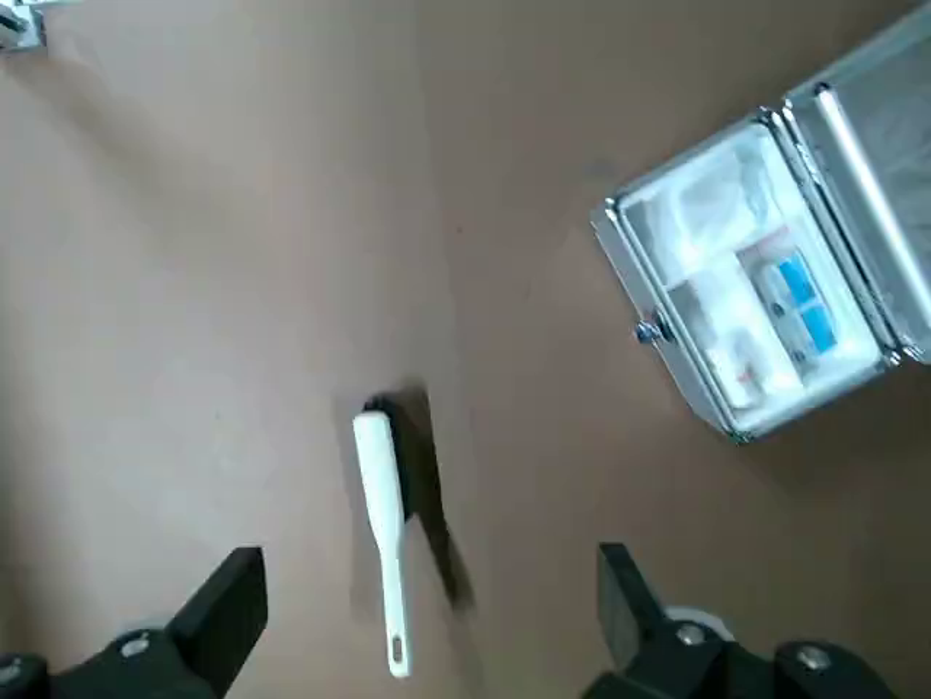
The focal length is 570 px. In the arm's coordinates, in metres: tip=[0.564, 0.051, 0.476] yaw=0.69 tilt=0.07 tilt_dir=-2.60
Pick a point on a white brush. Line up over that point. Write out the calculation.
White brush: at (370, 425)
Going straight down, the gripper lands at: (492, 356)
Error right in the picture ≈ -0.126 m
Error up in the picture ≈ -0.066 m
Picture right, in the arm's axes = (cos(yaw), sin(yaw)) = (cos(0.69), sin(0.69)) = (0.771, 0.637)
Picture up, in the arm's axes = (-sin(yaw), cos(yaw)) = (-0.637, 0.771)
Move = error right × picture right + error up × picture up = -0.126 × (0.771, 0.637) + (-0.066) × (-0.637, 0.771) = (-0.055, -0.131) m
New position = tip + move = (0.564, 0.051) + (-0.055, -0.131) = (0.509, -0.080) m
Length of the move = √((-0.055)² + (-0.131)²) = 0.142 m
Lined up already (within 0.02 m)? 0.142 ≥ 0.02, so no
